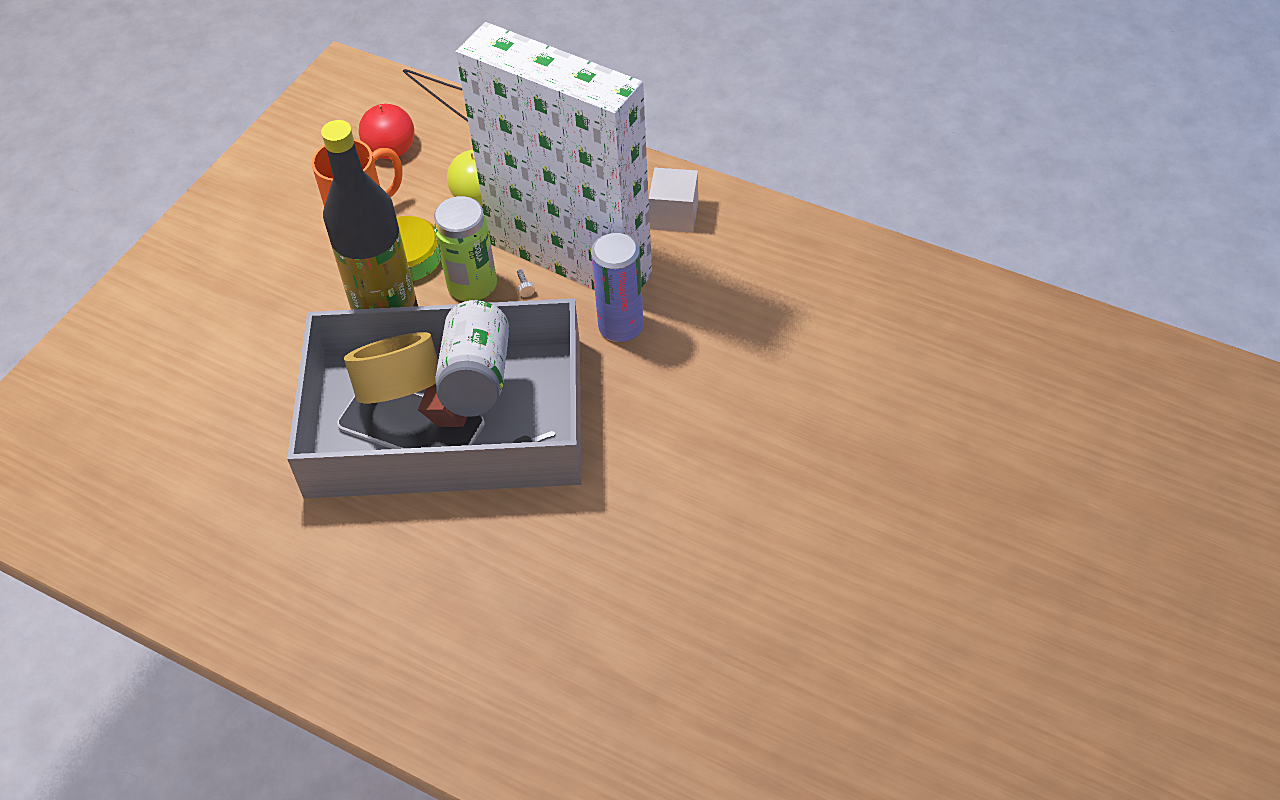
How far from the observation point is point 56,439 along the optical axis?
161.9 cm

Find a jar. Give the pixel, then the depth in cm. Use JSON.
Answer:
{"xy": [472, 358], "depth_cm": 149.2}

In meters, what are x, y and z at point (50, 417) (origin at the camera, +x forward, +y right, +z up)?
(1.638, -0.667, -0.020)

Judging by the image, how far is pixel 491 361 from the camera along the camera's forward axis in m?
1.500

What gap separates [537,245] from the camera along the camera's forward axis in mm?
1717

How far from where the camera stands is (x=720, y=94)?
10.584ft

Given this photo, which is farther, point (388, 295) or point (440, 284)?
point (440, 284)

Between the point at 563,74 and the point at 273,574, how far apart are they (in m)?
0.601

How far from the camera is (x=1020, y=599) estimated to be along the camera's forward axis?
1.452 meters

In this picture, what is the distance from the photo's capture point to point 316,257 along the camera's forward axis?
5.809ft

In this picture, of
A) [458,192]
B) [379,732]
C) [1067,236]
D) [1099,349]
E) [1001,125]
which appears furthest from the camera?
[1001,125]

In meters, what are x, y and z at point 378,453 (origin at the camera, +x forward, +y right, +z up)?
(1.498, -0.271, -0.055)

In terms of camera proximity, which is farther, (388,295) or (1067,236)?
(1067,236)

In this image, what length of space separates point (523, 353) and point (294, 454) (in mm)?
298

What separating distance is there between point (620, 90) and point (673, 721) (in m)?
0.636

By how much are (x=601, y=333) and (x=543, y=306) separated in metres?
0.090

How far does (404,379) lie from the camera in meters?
1.538

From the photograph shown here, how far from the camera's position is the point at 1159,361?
64.00 inches
